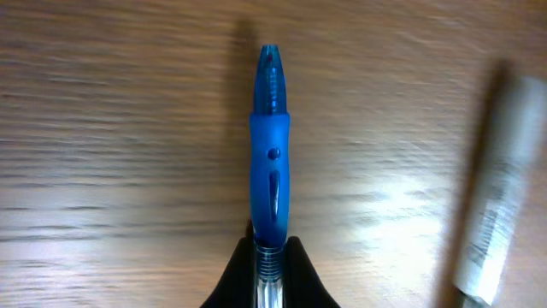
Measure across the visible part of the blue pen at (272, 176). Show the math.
Actual span ≈ 1.1 cm
Edges: (250, 176), (289, 176)
Apparent span = 289 − 250 = 39 px
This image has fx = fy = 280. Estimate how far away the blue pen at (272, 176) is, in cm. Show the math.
Depth = focal length × actual span ÷ apparent span = 280 × 1.1 ÷ 39 = 7.9 cm
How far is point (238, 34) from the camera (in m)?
0.07
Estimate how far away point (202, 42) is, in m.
0.07
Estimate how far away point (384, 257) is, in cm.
11.1
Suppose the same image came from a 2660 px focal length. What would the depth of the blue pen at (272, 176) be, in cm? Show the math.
Depth = focal length × actual span ÷ apparent span = 2660 × 1.1 ÷ 39 = 75.0 cm
